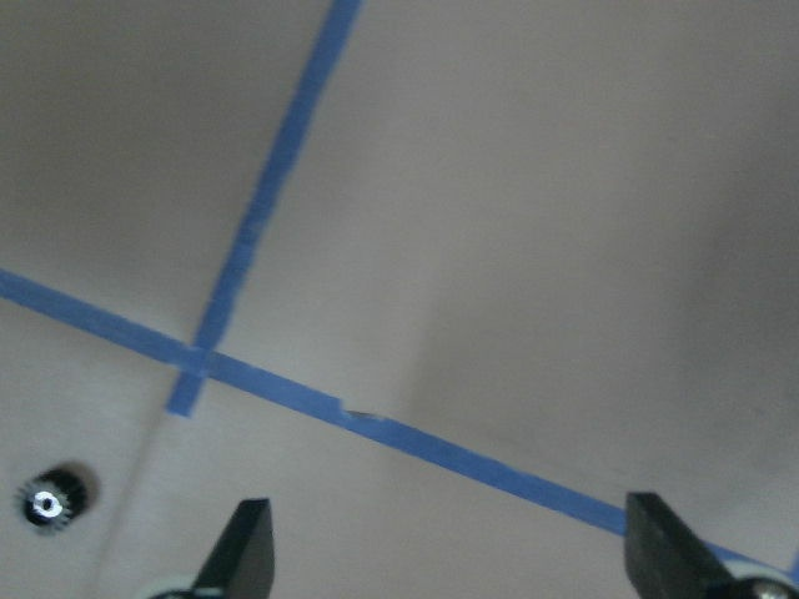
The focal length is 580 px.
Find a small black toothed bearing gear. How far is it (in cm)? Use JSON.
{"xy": [51, 499], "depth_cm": 21.5}
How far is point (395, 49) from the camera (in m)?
0.20
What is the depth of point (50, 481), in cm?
21.4
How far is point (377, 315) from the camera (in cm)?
21.1
